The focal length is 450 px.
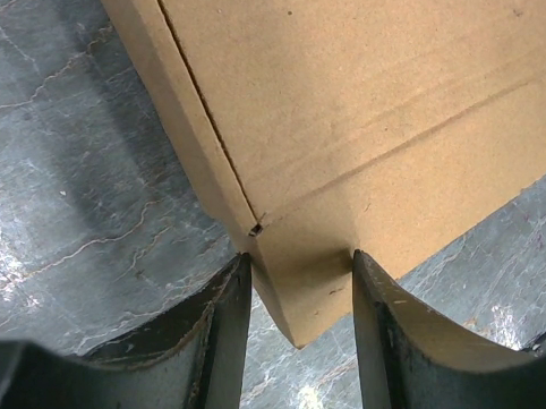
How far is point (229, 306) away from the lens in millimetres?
106

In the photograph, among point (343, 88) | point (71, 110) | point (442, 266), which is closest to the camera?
point (343, 88)

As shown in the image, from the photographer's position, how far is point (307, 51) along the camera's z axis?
127 millimetres

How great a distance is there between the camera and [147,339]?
0.08 meters

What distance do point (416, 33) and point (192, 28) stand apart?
73 millimetres

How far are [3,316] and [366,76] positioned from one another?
14.1cm

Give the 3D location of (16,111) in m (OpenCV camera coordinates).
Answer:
(-0.081, -0.030, 0.147)

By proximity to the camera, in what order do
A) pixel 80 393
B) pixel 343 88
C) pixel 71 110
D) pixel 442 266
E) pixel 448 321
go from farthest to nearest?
pixel 442 266 > pixel 71 110 > pixel 343 88 > pixel 448 321 > pixel 80 393

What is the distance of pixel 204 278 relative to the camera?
17.7cm

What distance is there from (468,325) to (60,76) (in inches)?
8.97

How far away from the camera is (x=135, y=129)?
0.528 ft

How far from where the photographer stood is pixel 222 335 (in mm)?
98

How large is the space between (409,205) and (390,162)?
0.02 metres

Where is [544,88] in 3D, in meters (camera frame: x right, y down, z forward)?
(0.109, -0.046, 0.169)

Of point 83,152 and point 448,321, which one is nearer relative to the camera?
point 448,321

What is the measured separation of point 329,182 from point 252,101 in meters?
0.03

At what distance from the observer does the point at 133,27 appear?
0.397 ft

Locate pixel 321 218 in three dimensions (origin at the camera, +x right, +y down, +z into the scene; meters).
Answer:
(0.015, 0.004, 0.137)

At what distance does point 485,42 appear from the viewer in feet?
0.50

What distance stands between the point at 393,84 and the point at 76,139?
10.7cm

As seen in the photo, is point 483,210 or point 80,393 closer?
point 80,393

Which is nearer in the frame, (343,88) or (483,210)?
(343,88)

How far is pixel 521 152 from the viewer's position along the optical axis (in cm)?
17.2
